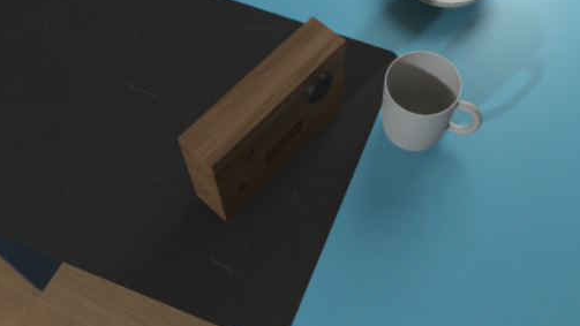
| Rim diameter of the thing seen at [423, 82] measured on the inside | 7.8 centimetres |
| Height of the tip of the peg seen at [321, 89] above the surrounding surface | 0.6 centimetres |
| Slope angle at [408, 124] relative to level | 89° |
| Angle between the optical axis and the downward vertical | 26° |
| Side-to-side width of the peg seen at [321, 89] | 3.6 centimetres |
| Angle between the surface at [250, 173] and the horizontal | 90° |
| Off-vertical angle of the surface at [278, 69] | 90° |
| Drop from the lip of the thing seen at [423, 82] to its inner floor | 8.6 centimetres |
